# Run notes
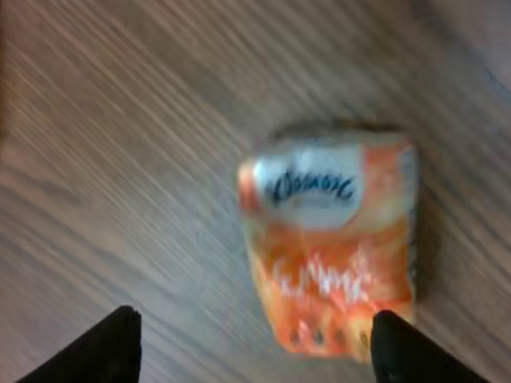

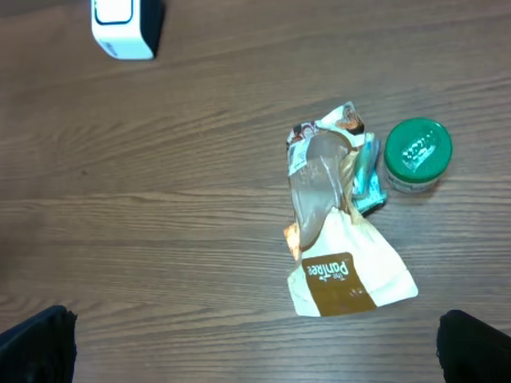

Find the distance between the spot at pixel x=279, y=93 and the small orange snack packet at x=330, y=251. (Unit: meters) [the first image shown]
Just about 0.057 metres.
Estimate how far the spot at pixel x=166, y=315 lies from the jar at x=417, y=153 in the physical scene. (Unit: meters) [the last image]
I get 0.385 metres.
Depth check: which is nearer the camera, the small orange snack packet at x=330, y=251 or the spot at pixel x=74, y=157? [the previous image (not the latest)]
The small orange snack packet at x=330, y=251 is nearer.
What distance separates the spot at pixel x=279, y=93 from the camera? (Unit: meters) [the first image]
Its depth is about 0.128 metres.
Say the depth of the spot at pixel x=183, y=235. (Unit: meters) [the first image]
It's 0.162 metres away.
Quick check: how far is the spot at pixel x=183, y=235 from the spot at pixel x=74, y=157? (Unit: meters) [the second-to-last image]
approx 0.062 metres
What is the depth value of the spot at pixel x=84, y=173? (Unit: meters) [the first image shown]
Roughly 0.170 metres.
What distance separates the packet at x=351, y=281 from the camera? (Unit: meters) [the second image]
0.356 metres from the camera.
